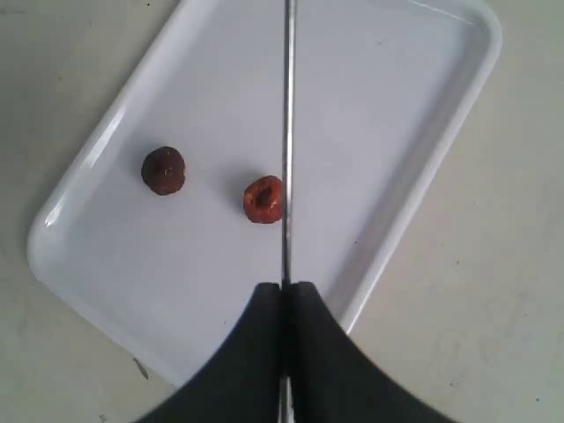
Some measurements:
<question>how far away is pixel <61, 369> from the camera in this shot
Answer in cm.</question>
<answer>24.9 cm</answer>
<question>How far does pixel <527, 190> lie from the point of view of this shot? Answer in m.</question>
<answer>0.219 m</answer>
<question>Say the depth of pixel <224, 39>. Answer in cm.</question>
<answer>28.3 cm</answer>
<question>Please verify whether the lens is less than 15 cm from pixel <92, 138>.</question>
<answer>no</answer>
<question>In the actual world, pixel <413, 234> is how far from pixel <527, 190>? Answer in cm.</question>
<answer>5.9 cm</answer>
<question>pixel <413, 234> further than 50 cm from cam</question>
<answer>no</answer>
